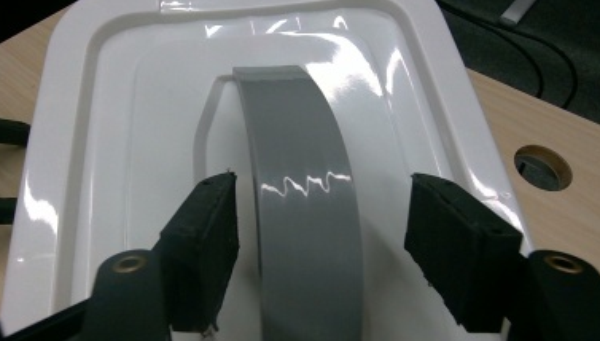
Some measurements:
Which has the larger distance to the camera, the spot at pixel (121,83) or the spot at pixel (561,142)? The spot at pixel (561,142), by depth.
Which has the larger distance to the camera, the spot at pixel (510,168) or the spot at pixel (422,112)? The spot at pixel (510,168), by depth.
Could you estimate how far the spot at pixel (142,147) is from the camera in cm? Around 15.9 centimeters.
